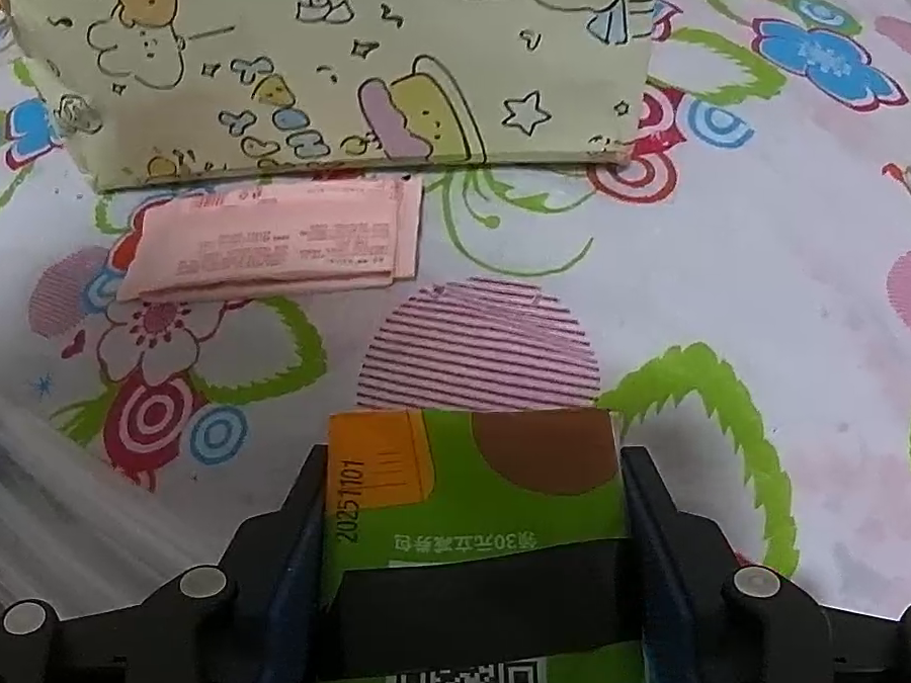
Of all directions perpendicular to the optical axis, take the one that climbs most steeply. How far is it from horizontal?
36°

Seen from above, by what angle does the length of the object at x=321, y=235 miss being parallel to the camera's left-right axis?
2°

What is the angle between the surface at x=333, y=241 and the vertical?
84°

